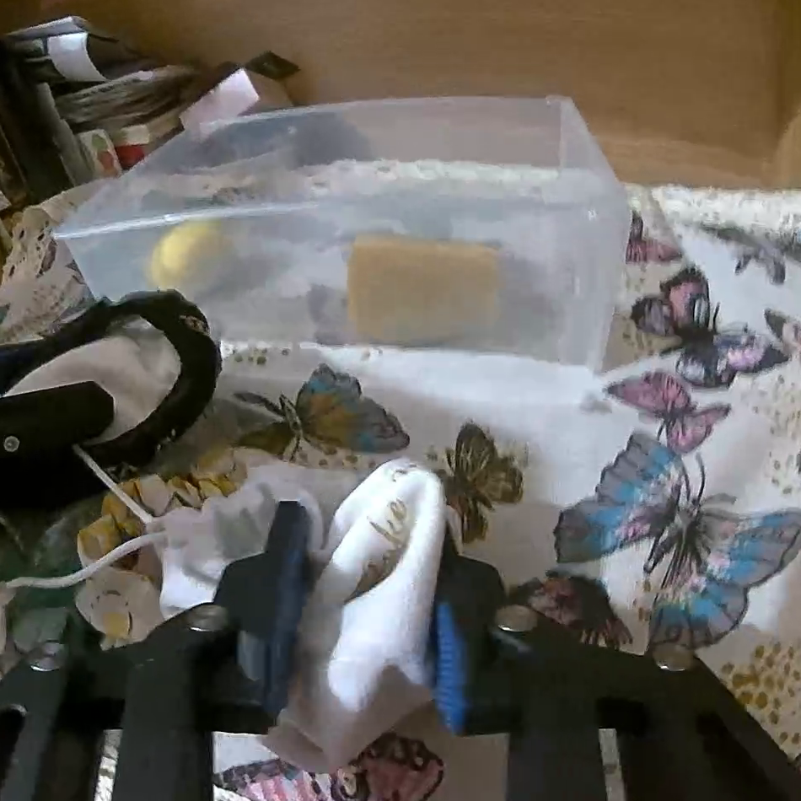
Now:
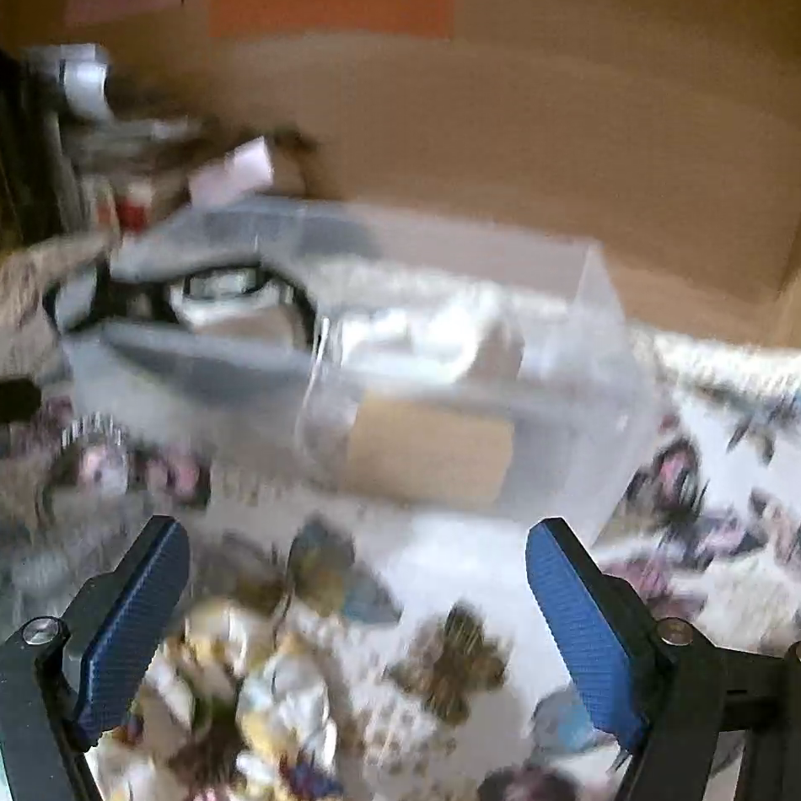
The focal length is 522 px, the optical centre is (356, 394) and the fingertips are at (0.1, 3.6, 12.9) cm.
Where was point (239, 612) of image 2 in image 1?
[248, 455]
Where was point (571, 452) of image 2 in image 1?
[556, 267]
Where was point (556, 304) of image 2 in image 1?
[546, 170]
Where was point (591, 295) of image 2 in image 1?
[574, 149]
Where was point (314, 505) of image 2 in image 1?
[321, 360]
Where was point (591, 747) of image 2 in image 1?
[620, 546]
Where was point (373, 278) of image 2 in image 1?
[368, 173]
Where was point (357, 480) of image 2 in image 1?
[359, 334]
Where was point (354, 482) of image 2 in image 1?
[357, 337]
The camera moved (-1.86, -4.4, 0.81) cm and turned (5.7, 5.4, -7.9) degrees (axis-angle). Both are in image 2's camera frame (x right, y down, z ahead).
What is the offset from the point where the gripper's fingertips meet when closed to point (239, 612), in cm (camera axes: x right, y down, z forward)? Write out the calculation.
In image 1: (248, 455)
Lens distortion: too large to triangulate
Depth ≈ 16.2 cm
Right of the camera ≈ -3.9 cm
Down from the camera ≈ 7.3 cm
From the fingertips = (right, down, depth) − fingertips = (-3.9, 7.3, 16.2) − (0.1, 3.6, 12.9) = (-4.0, 3.7, 3.3) cm
Between the fingers? no
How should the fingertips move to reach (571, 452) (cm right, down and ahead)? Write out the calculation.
In image 1: (556, 267)
Lens distortion: too large to triangulate
Depth ≈ 17.4 cm
Right of the camera ≈ 7.7 cm
Down from the camera ≈ 2.1 cm
From the fingertips = (right, down, depth) − fingertips = (7.7, 2.1, 17.4) − (0.1, 3.6, 12.9) = (7.6, -1.5, 4.5) cm
Between the fingers? no
